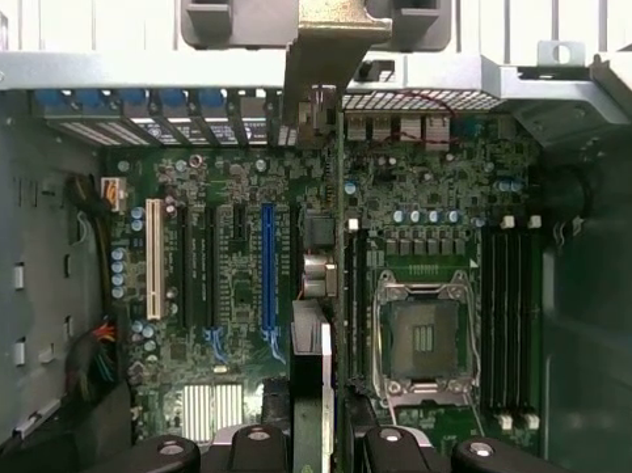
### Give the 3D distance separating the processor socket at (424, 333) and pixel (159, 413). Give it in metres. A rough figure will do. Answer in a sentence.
The straight-line distance between the processor socket at (424, 333) and pixel (159, 413) is 0.21m.

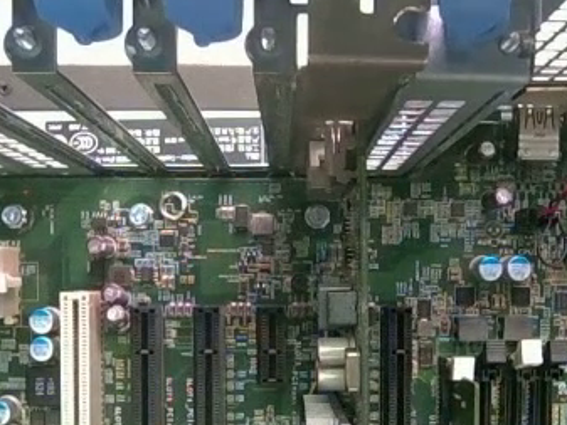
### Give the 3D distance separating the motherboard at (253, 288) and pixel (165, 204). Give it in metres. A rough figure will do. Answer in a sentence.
The straight-line distance between the motherboard at (253, 288) and pixel (165, 204) is 0.04m.

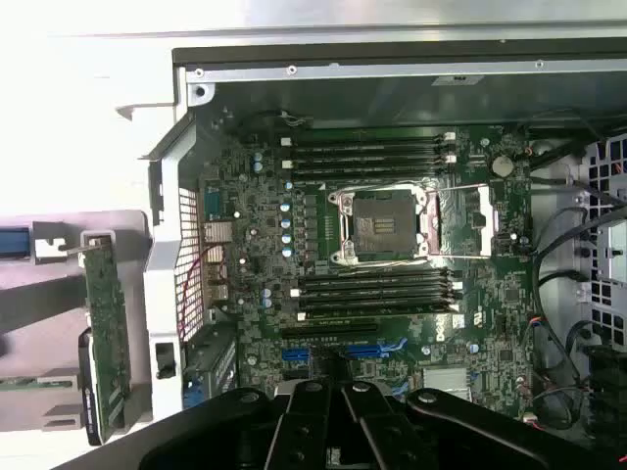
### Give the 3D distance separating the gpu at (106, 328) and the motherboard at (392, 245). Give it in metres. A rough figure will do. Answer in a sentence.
The straight-line distance between the gpu at (106, 328) and the motherboard at (392, 245) is 0.26m.

